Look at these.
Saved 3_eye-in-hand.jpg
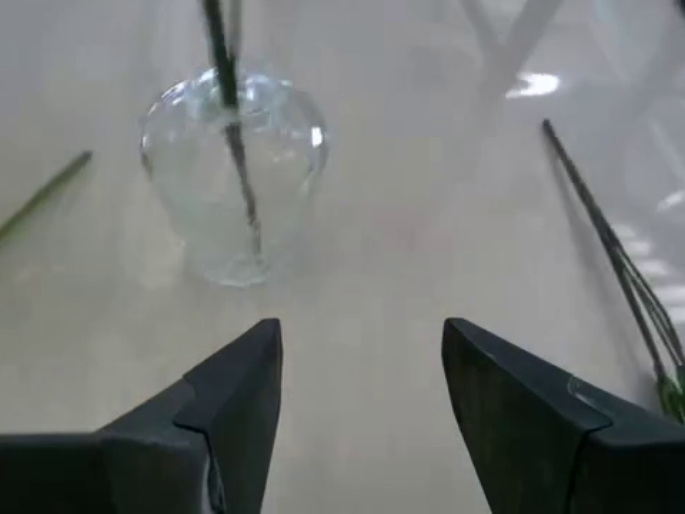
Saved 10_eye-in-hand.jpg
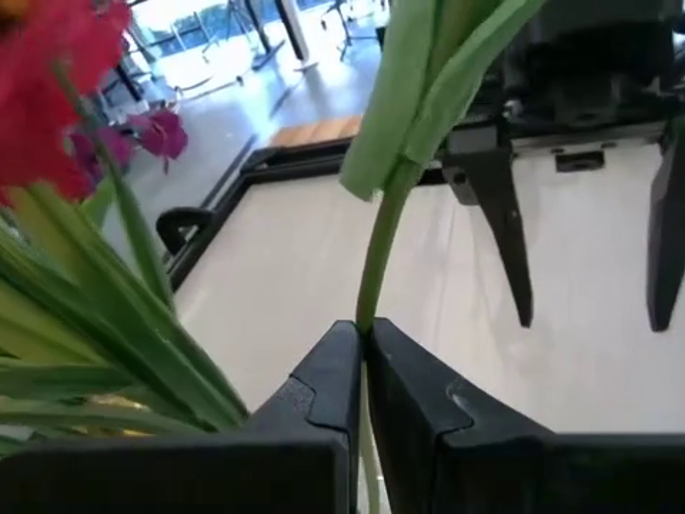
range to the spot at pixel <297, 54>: 376.5 centimeters.
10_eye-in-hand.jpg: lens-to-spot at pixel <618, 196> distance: 46.3 centimeters.
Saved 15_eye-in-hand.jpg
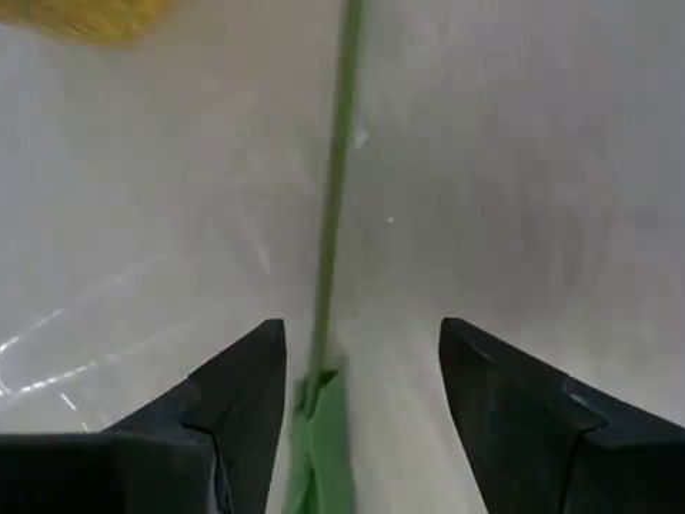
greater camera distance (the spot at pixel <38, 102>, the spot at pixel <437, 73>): The spot at pixel <38, 102>.
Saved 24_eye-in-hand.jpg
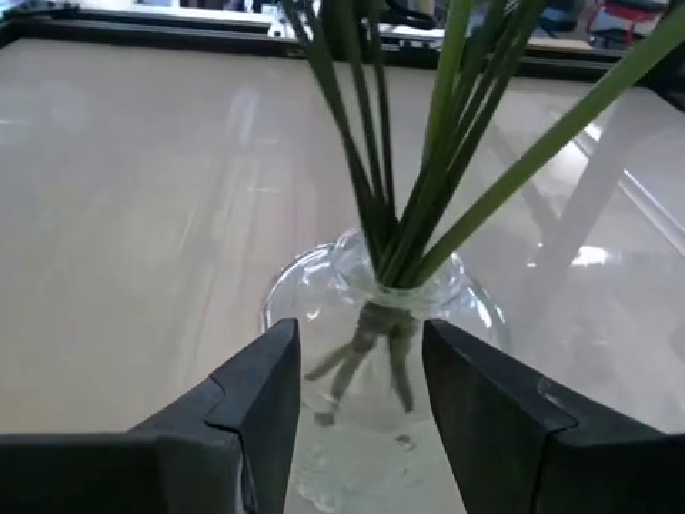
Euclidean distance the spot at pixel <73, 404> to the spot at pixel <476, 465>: 17.3 centimeters.
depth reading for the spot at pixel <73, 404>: 18.5 centimeters.
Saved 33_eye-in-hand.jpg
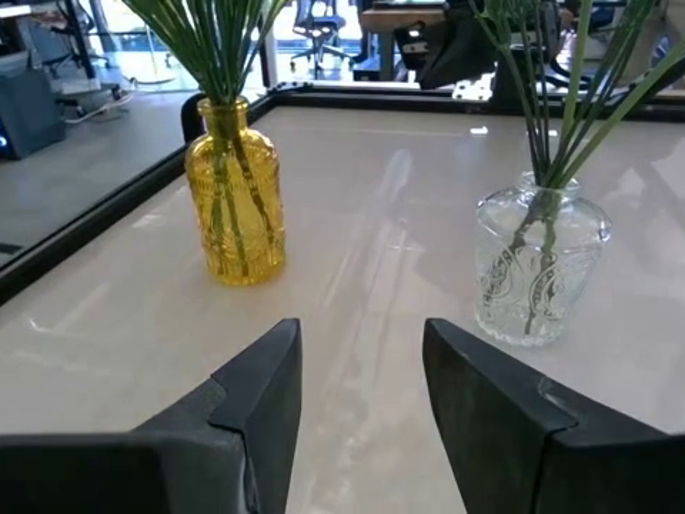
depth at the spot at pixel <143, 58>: 436.3 centimeters.
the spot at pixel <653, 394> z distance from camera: 26.0 centimeters.
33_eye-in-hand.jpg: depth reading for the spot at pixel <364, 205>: 45.8 centimeters.
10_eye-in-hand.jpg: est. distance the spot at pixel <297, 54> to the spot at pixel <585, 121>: 393.8 centimeters.
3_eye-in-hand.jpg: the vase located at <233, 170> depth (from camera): 16.2 centimeters.
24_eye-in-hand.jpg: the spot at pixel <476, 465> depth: 7.9 centimeters.
